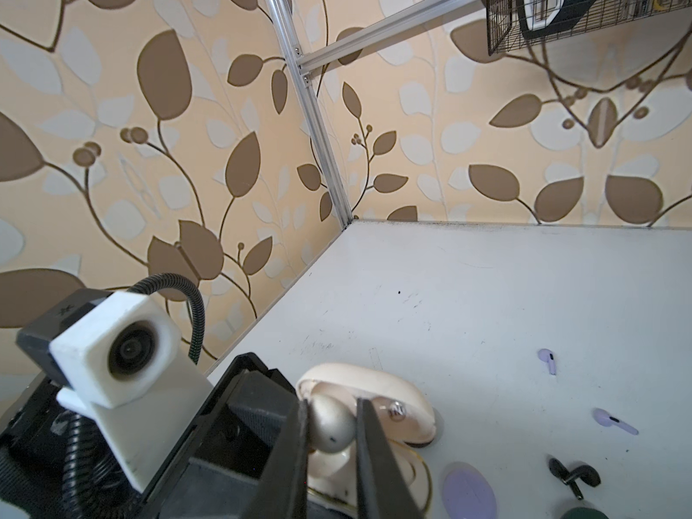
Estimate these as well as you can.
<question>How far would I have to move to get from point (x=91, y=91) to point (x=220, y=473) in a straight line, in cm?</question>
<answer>57.8 cm</answer>
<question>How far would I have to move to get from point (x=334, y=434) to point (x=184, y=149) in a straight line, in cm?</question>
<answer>61.6 cm</answer>
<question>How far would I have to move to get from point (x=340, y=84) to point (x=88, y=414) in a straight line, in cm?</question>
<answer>76.7 cm</answer>
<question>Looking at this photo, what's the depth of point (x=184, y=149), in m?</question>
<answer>0.554 m</answer>
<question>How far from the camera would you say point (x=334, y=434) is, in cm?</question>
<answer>8.9 cm</answer>
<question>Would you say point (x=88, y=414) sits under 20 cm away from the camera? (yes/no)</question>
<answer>yes</answer>
